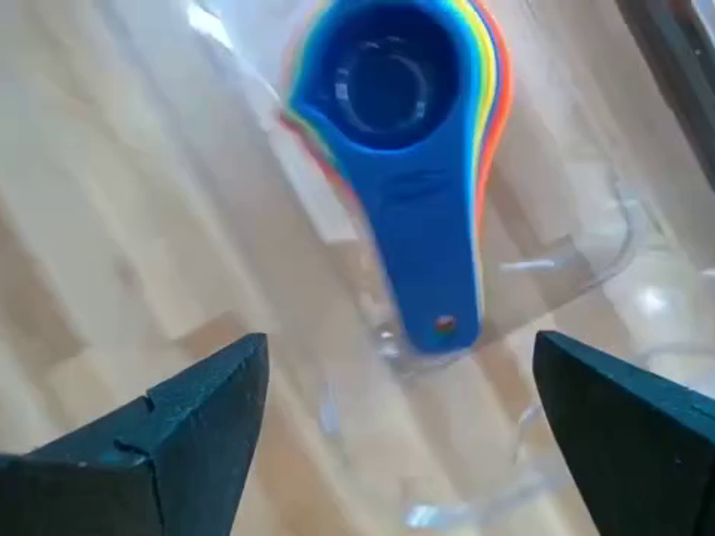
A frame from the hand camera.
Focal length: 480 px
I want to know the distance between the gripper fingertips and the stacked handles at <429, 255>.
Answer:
approx. 6 centimetres
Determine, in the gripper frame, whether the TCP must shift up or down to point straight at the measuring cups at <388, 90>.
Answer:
up
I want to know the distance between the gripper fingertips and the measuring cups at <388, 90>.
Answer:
approx. 9 centimetres
